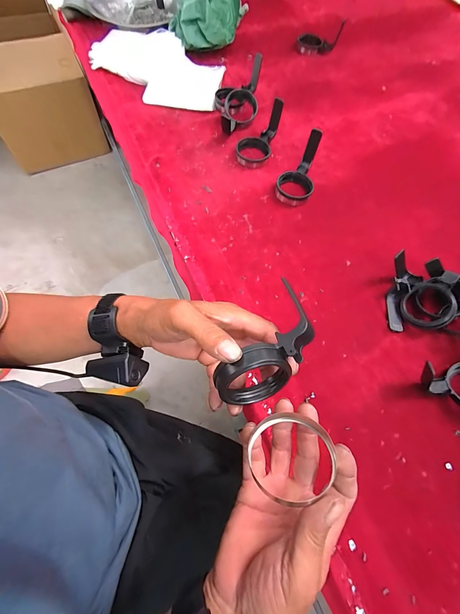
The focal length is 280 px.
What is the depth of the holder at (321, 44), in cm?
75.2
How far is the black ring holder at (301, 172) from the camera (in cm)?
52.9
